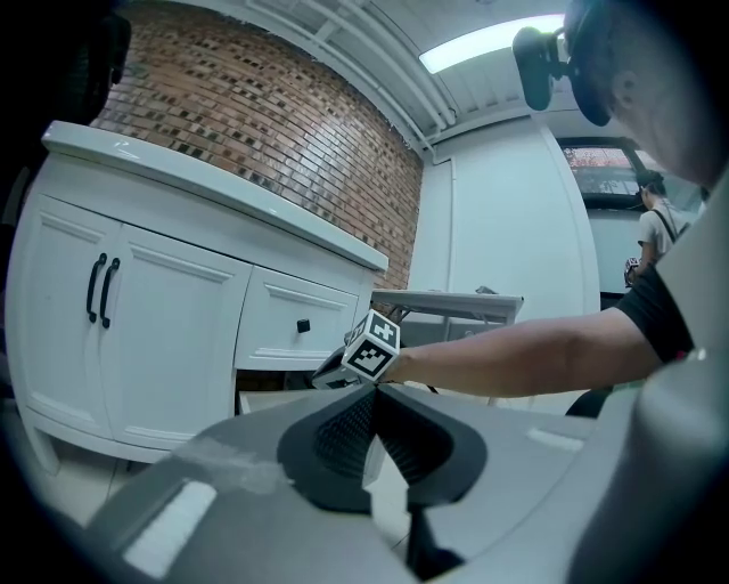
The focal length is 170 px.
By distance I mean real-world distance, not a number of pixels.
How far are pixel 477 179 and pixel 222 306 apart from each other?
1842 mm

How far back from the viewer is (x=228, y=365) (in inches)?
11.31

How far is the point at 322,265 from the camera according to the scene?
427mm

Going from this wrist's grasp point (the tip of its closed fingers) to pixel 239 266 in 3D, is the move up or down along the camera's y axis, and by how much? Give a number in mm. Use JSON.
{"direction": "up", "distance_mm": 109}

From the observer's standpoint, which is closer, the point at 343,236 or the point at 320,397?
the point at 320,397

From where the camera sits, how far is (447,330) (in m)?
1.093

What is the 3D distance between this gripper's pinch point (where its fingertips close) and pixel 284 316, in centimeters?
32.6

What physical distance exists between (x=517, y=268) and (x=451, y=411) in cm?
128.1

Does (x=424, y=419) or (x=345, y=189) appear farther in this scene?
(x=345, y=189)

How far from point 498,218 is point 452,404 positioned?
147.5 centimetres

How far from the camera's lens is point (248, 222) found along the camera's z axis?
0.303 metres

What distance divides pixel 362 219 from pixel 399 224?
0.391 metres

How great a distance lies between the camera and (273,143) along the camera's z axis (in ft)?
2.171

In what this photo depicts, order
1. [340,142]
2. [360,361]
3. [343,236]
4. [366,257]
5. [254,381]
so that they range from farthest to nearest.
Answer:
1. [340,142]
2. [254,381]
3. [366,257]
4. [343,236]
5. [360,361]

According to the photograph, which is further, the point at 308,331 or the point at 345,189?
the point at 345,189

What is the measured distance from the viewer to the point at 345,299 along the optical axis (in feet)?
1.568

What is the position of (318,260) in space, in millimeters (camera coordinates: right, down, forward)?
(-121, -83, 418)

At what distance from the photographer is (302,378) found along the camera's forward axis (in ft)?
2.052

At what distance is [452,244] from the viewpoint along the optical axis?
4.023 feet

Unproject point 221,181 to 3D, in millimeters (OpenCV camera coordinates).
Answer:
(-266, -206, 226)

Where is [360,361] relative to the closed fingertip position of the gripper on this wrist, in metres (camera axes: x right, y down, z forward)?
(-0.017, 0.048, 0.138)

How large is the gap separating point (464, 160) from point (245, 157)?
1797 mm

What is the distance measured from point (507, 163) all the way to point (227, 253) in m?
1.948

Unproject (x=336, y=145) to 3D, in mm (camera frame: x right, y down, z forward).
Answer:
(-195, -965, 906)

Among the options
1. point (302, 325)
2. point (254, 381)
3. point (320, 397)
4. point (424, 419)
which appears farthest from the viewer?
point (254, 381)

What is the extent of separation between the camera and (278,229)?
346mm

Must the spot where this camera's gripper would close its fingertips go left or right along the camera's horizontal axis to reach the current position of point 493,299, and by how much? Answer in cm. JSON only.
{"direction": "right", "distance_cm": 42.5}
